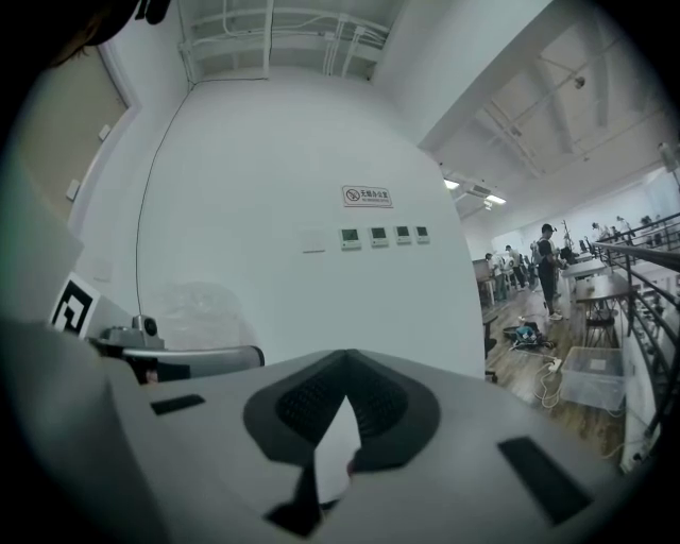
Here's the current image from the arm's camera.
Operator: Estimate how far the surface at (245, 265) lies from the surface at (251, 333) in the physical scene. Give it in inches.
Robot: Taking depth into account, the surface at (251, 333) and the surface at (245, 265) are 9.3 in apart.
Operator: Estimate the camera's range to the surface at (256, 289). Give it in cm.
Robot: The distance from the camera to the surface at (256, 289) is 51.0 cm.
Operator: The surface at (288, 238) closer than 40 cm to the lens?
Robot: No.
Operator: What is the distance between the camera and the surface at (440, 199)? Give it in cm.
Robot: The camera sees the surface at (440, 199) at a depth of 85.7 cm.
